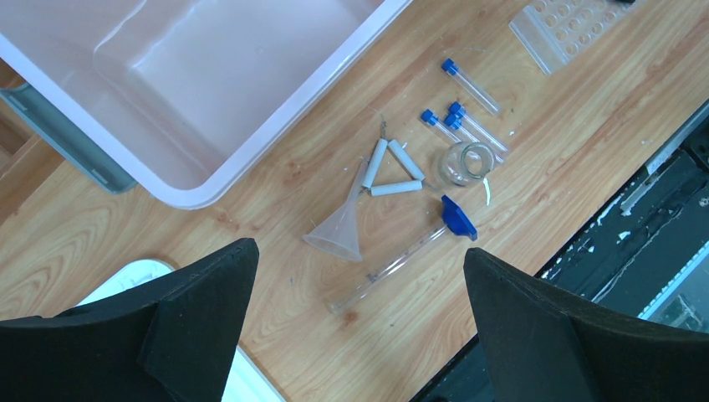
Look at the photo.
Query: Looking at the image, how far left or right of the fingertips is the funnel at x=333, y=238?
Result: 29 mm to the left
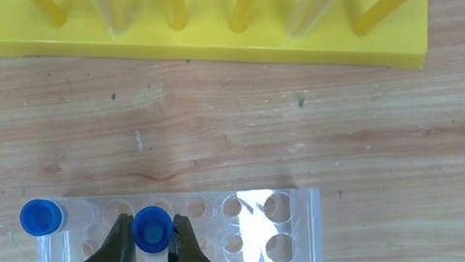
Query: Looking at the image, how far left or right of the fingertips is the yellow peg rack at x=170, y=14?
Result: 4 mm to the right
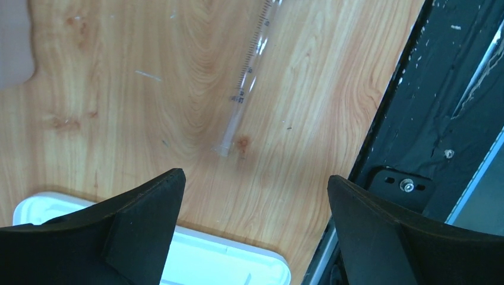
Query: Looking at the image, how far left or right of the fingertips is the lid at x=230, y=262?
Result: 29 mm to the left
